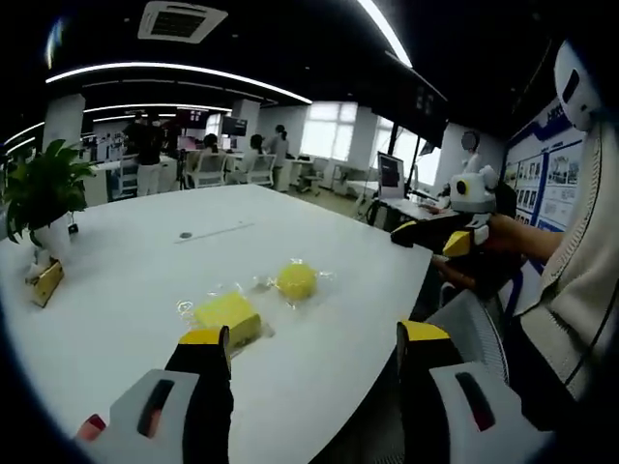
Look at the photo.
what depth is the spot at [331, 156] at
Approximately 5351 mm.
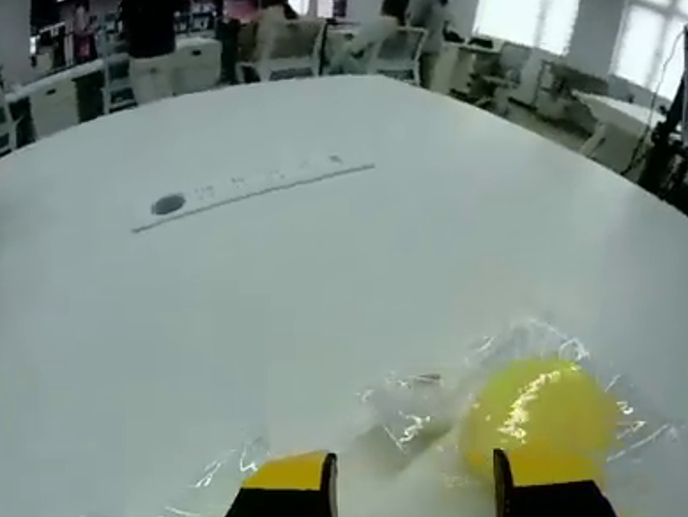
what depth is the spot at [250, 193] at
Approximately 392 mm.
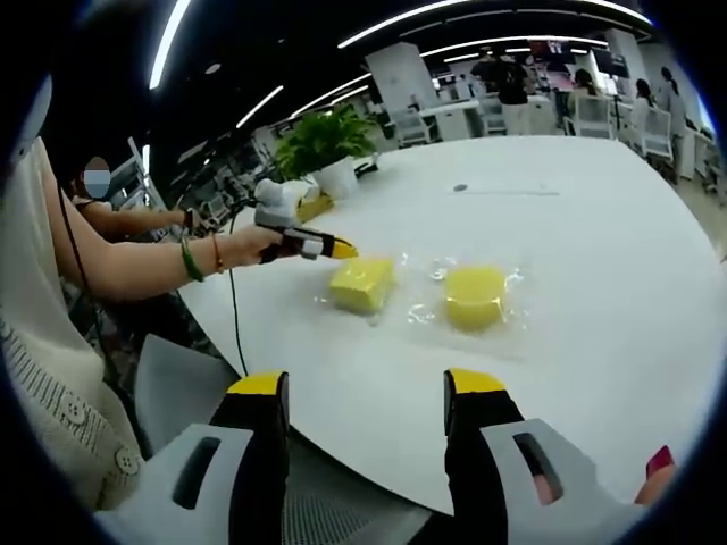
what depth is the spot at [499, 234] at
Approximately 362 mm.
